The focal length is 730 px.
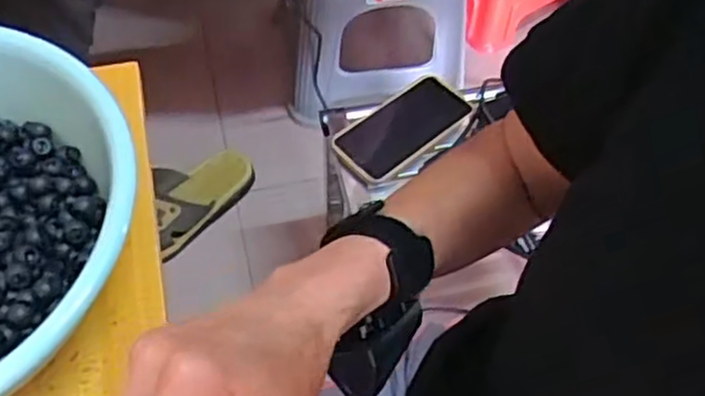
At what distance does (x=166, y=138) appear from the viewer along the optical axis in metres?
1.128

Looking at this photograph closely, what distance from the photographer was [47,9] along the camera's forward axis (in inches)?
35.90

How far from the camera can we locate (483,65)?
1.334 meters

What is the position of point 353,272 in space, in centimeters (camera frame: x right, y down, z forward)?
(0.1, 3.6, 34.9)

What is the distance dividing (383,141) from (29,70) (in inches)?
15.50

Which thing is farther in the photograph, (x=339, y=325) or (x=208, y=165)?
(x=208, y=165)

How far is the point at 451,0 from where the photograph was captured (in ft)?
3.630

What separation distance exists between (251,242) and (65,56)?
626 millimetres

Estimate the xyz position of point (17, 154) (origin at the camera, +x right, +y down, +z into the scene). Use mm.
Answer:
(-233, -30, 505)

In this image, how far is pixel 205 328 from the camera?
294 mm

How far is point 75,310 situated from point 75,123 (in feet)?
0.553

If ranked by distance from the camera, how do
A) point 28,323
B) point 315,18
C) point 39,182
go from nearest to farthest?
point 28,323
point 39,182
point 315,18

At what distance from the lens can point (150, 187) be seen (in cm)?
106.3

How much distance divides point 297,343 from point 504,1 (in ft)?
3.624

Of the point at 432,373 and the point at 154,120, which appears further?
the point at 154,120

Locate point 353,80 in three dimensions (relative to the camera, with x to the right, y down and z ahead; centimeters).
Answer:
(0.2, -18.5, 114.8)

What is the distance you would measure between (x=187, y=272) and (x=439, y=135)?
0.453 m

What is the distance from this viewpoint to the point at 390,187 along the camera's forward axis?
0.787m

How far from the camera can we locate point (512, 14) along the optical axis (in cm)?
131.4

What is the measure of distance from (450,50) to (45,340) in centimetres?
89.5

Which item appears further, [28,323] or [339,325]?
[28,323]

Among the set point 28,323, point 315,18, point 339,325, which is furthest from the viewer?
point 315,18

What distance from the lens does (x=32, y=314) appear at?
43.2 centimetres
